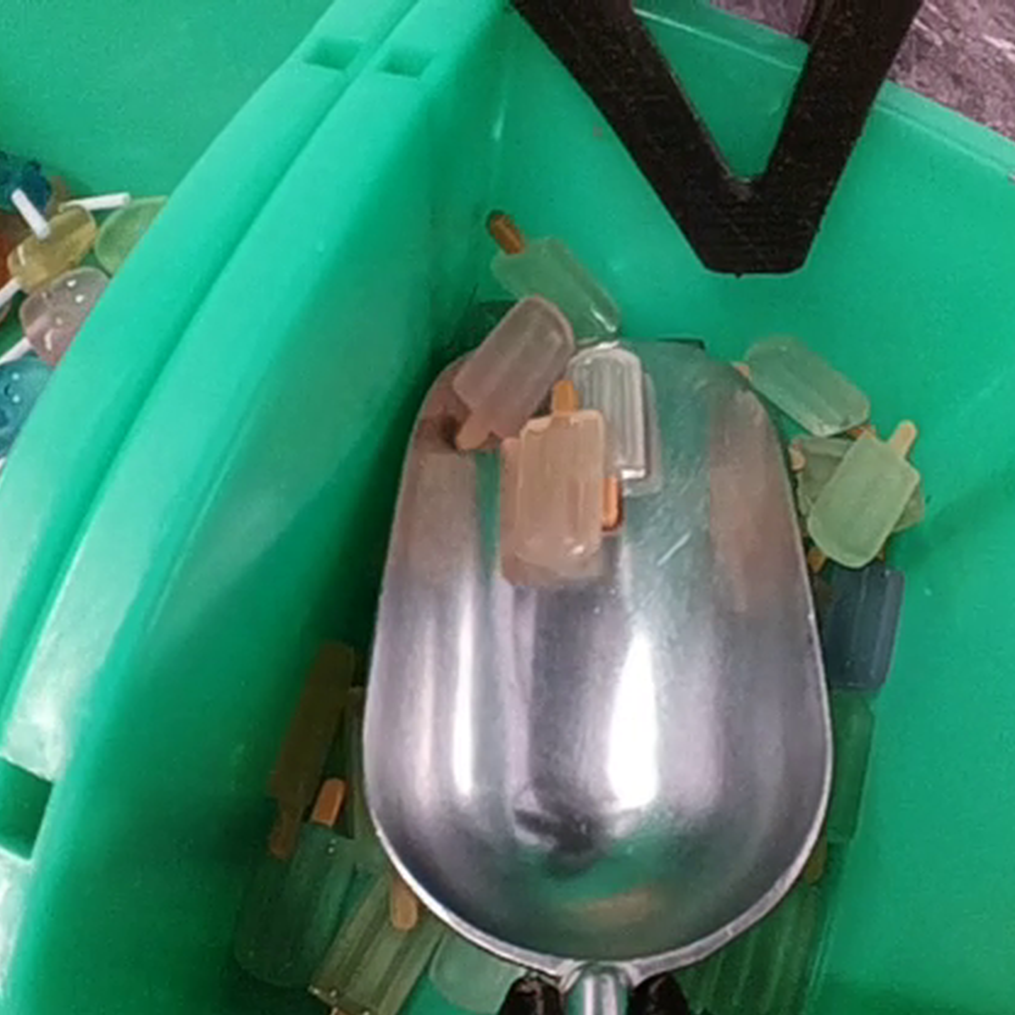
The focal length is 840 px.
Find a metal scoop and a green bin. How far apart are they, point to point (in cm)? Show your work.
Metal scoop: at (598, 750), depth ≈ 9.7 cm
Green bin: at (52, 852), depth ≈ 5.5 cm
Gap across the image ≈ 4.4 cm
Depth gap = 9.7 - 5.5 = 4.2 cm
Straight-line distance = √(gap across the image² + depth gap²) = √(4.4² + 4.2²) = 6.1 cm
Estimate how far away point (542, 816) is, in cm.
9.4
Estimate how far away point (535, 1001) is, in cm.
8.4
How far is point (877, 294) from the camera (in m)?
0.128
